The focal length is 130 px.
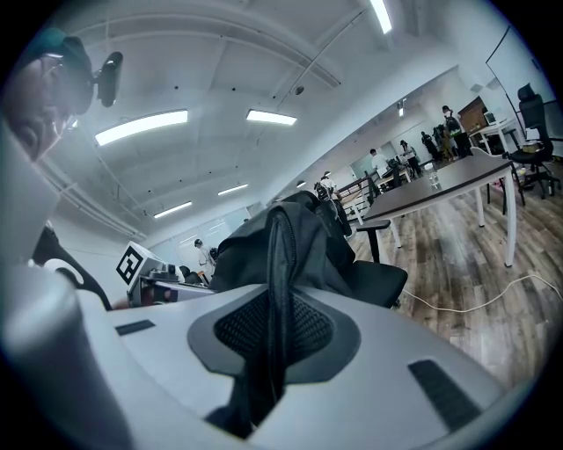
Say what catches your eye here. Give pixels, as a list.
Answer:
- long desk [442, 179]

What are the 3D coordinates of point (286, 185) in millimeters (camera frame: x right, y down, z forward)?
(203, -1442, 5237)

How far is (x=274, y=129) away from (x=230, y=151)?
157.6 cm

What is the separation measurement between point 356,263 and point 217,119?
11.992ft

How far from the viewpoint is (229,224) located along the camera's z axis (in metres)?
5.162

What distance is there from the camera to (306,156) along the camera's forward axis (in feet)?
13.214

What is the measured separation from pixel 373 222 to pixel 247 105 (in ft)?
11.227

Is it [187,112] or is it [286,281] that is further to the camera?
[187,112]

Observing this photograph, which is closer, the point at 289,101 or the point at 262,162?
the point at 289,101

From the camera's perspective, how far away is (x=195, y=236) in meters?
4.341

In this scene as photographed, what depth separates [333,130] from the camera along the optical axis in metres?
3.063

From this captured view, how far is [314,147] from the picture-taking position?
367.8cm

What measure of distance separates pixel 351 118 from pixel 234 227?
5313 millimetres

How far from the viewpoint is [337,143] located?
3.210 meters

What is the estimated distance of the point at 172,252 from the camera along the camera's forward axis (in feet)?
12.301

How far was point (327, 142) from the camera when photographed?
3.358m

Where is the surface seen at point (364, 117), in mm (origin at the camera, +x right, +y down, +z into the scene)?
(2006, -2497, 2408)

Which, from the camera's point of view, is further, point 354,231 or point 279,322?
point 354,231
